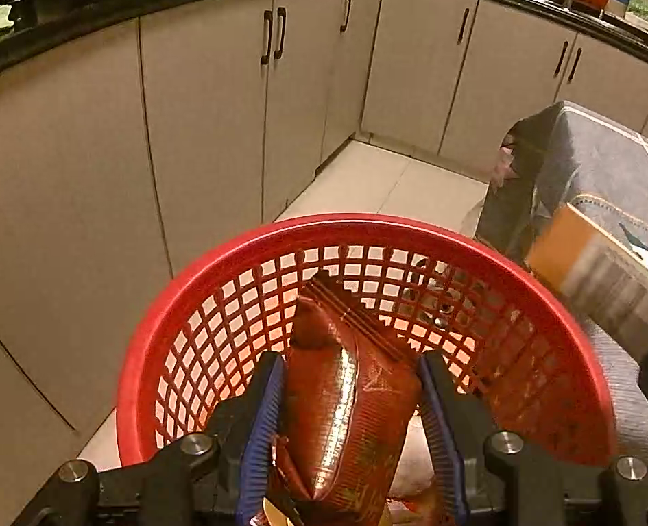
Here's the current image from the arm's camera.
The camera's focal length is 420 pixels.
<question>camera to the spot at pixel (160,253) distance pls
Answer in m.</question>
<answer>0.810 metres</answer>
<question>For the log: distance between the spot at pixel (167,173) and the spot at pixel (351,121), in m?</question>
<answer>1.033 metres</answer>
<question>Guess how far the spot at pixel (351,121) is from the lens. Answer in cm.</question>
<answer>160.5 centimetres</answer>
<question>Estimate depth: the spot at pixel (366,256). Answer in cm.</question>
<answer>23.7 centimetres</answer>
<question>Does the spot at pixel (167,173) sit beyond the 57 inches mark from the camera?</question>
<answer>No</answer>
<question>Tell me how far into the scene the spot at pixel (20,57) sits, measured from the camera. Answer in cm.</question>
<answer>35.4 centimetres</answer>
